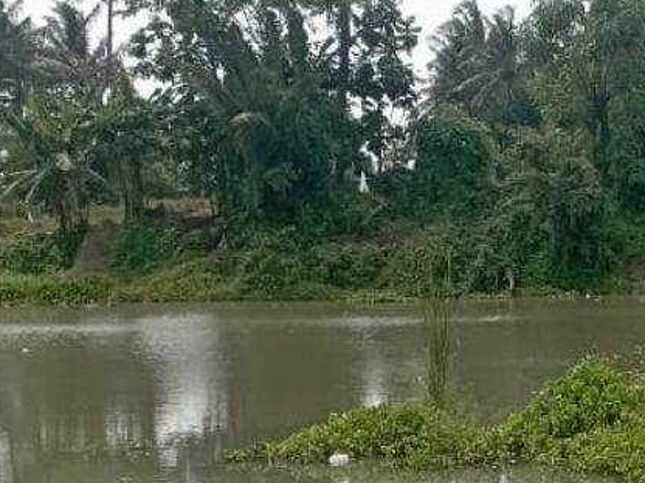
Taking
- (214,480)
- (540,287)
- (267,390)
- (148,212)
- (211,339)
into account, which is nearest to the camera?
(214,480)

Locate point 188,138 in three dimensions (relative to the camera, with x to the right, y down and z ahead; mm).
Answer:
(-3095, -2402, 35049)

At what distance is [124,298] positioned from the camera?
32.9m

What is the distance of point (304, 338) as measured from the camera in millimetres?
21590

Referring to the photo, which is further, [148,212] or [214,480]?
[148,212]

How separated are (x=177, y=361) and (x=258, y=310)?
410 inches

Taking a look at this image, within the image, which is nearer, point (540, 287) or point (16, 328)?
point (16, 328)

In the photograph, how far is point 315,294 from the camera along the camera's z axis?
32.3m

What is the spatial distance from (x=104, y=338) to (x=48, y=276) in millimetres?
12507

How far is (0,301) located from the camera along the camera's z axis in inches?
1284

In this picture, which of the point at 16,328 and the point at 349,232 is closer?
the point at 16,328

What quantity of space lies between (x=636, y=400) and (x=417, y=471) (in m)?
1.90

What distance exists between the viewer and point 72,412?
1417cm

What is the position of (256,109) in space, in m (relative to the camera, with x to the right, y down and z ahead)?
(-1.48, -3.07, 34.49)

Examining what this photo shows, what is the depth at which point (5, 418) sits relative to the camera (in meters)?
14.0

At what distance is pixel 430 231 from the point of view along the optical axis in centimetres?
3429

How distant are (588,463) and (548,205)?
21.9 m

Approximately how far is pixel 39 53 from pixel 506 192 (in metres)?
19.5

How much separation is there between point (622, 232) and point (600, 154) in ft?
6.62

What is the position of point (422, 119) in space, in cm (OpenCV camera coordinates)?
(251, -304, 3642)

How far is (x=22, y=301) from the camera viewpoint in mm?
32626

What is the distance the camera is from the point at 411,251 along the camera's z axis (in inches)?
1306

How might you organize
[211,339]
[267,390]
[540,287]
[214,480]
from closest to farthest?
[214,480] → [267,390] → [211,339] → [540,287]
